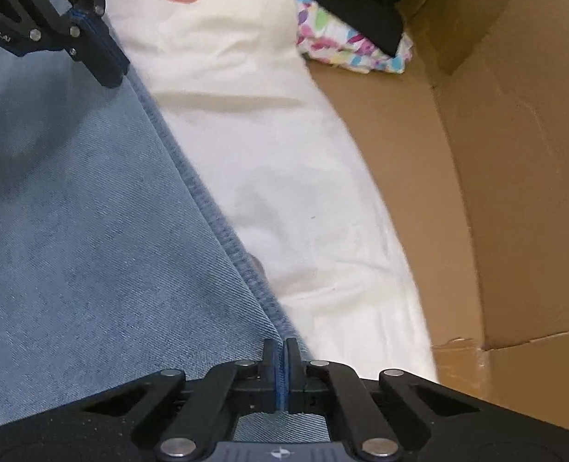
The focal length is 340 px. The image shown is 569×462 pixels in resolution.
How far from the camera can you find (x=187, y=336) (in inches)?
6.64

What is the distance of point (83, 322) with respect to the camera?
0.161 meters

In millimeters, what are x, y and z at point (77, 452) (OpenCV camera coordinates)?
(-38, 39, 44)

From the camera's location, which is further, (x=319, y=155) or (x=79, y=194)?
(x=319, y=155)

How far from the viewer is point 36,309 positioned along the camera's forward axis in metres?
0.156

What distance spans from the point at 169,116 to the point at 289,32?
0.416ft

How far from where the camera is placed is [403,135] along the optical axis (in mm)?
309

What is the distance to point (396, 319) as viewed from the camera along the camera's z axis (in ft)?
0.685

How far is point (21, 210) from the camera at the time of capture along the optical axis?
0.175 meters

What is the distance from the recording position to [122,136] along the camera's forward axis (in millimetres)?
207

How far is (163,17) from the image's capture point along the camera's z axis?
240 mm

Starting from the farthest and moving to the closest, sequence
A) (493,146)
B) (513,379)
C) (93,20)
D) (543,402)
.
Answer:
(493,146) → (513,379) → (543,402) → (93,20)

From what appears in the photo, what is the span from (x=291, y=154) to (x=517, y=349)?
24.2cm

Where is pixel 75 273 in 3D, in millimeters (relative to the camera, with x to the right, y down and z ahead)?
(-120, 21, 170)

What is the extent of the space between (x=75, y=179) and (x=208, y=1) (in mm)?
184

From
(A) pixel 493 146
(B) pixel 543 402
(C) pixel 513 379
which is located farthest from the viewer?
(A) pixel 493 146

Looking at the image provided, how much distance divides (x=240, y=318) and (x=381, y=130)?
0.221 m

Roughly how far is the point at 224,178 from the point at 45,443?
182mm

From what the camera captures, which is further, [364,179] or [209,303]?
[364,179]

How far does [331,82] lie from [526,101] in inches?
7.59

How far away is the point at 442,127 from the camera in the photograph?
33.5cm

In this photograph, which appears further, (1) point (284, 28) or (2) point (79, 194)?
(1) point (284, 28)

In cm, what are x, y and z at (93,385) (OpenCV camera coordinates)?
(-10.3, 7.9, 15.0)
